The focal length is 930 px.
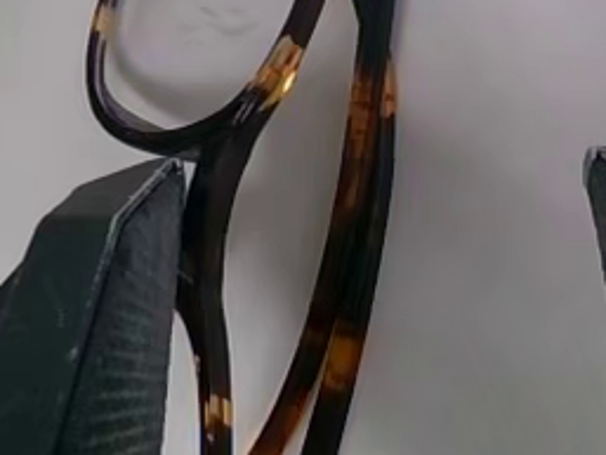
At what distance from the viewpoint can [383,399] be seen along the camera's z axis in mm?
119

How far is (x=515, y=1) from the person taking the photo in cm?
12.5

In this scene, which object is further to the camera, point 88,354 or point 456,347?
point 456,347

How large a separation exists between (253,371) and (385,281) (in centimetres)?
2.1

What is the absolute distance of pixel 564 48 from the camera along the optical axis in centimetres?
12.2

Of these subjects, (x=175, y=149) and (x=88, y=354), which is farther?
(x=175, y=149)

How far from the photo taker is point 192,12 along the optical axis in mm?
135

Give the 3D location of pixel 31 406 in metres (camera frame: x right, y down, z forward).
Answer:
(-0.018, 0.012, 0.063)

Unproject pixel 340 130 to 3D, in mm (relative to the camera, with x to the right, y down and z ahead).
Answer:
(5, -13, 127)

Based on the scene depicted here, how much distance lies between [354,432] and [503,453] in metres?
0.018

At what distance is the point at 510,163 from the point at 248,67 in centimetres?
3.9

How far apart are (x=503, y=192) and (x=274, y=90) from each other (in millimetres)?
35

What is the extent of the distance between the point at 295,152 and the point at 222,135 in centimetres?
2.3

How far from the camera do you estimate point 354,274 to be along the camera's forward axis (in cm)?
12.2

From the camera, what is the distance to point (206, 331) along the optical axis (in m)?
0.111

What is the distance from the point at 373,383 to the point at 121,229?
5.3cm

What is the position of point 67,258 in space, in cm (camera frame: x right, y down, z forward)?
(-1.8, 0.2, 7.3)

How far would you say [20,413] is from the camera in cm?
6.2

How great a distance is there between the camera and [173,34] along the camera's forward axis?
0.442 ft

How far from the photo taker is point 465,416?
0.380ft
